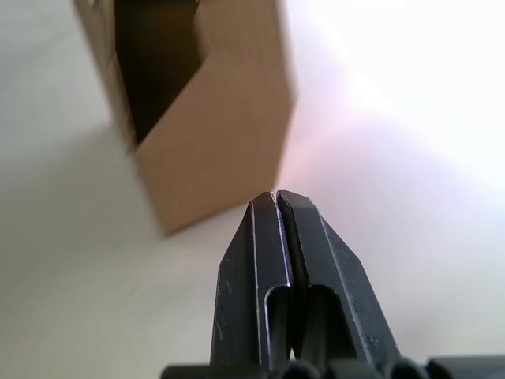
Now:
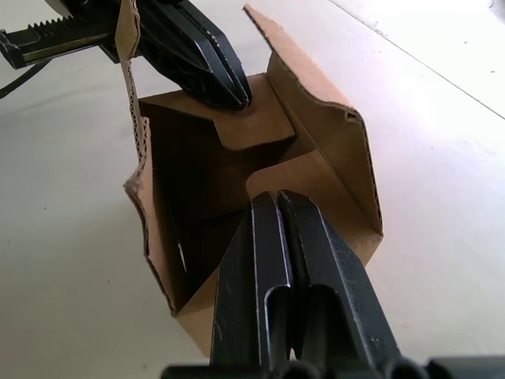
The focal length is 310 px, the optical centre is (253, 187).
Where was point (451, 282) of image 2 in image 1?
[355, 166]
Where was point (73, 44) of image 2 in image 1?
out of view
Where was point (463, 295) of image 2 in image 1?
[364, 173]
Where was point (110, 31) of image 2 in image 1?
out of view
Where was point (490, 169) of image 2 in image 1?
[390, 84]
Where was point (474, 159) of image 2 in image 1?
[378, 78]
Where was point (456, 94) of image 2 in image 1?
[367, 29]
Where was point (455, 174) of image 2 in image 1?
[363, 90]
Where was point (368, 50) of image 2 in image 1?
out of view
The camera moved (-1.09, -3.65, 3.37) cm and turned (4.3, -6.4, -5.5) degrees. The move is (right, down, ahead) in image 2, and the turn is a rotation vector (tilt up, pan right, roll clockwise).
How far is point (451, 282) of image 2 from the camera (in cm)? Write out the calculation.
Same point in image 1: (355, 166)
Lens distortion: small
Corrected for the turn = (355, 166) rotated by (-4.3, 6.4, 5.5) degrees = (395, 201)
Disparity in y = 201 - 282 = -81 px
Pixels from centre = 201 - 187 = 14 px
Depth = (focal length * move down - pixels from centre * move ahead) / disparity = (310 * (-3.65) - 14 * 3.37) / (-81) = (-1131.5 - 47.18) / (-81) = -1178.68 / (-81) = 14.6 cm
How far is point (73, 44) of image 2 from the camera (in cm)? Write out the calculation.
Same point in image 1: out of view, so can't triangulate
Depth ≈ 13.9 cm
